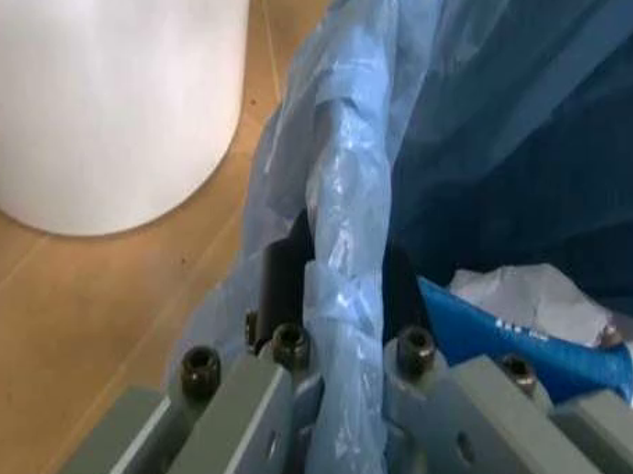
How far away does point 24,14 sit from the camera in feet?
0.916

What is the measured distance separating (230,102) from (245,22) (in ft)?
0.214

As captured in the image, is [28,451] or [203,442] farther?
[28,451]

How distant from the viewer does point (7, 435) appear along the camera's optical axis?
390mm

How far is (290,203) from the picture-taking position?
137mm

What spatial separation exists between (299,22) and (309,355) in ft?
2.032

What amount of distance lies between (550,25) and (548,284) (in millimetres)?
82

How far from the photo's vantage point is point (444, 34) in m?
0.184

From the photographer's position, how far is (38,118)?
344 millimetres

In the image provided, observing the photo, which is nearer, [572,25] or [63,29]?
[572,25]

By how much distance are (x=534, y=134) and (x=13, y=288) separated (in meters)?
0.472

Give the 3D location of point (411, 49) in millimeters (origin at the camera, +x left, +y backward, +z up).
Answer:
(-30, -145, 45)

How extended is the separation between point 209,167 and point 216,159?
0.014 meters

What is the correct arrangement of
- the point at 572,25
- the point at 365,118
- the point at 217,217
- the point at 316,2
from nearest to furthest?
1. the point at 365,118
2. the point at 572,25
3. the point at 217,217
4. the point at 316,2

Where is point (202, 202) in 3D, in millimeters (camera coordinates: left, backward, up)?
(133, -514, 30)

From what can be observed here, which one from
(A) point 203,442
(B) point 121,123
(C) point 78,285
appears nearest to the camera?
(A) point 203,442

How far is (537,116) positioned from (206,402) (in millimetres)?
180

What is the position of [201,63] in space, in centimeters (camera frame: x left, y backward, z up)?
(10.2, -38.7, 11.4)

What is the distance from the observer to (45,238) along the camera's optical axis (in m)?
0.462

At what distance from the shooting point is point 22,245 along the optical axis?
0.454 metres

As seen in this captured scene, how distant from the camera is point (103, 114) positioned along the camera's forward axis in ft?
1.168

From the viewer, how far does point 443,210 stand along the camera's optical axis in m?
0.252

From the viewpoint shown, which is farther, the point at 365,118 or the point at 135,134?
the point at 135,134
